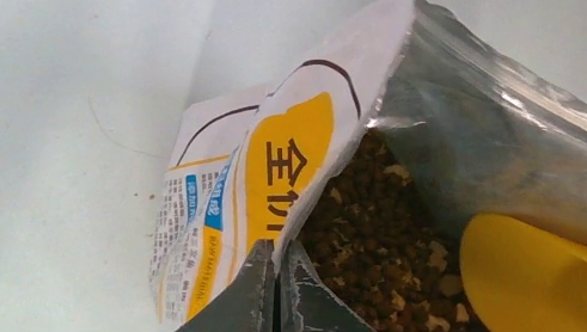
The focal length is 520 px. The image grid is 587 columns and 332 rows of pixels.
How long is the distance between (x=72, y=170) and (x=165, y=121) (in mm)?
78

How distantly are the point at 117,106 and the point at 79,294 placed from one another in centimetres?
14.1

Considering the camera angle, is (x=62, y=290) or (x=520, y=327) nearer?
(x=520, y=327)

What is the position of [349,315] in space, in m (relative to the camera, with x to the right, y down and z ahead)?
(0.010, 0.027, 0.091)

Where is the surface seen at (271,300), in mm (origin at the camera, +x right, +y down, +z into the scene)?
(-4, 27, 101)

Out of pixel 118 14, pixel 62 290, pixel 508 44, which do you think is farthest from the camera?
pixel 508 44

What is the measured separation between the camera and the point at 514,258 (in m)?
0.221

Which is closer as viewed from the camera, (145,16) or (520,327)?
(520,327)

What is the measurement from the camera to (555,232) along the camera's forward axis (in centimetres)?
20.8

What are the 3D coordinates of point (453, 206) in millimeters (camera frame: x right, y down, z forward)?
(78, 20, 251)

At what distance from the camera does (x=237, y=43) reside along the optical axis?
430mm

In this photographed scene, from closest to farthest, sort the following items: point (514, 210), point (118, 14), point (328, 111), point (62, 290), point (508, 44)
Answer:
point (328, 111) < point (514, 210) < point (62, 290) < point (118, 14) < point (508, 44)

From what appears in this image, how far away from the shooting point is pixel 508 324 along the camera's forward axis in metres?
0.227

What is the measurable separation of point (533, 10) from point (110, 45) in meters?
0.412

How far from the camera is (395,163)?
273mm

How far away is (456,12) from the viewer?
0.502 meters

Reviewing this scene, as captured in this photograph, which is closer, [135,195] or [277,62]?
[135,195]

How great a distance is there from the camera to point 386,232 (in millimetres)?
270

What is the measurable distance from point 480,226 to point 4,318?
1.018 feet

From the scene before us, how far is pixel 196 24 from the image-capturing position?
1.390ft

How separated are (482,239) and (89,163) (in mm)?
279

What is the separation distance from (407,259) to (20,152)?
0.915ft

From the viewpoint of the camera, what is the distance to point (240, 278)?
0.110m
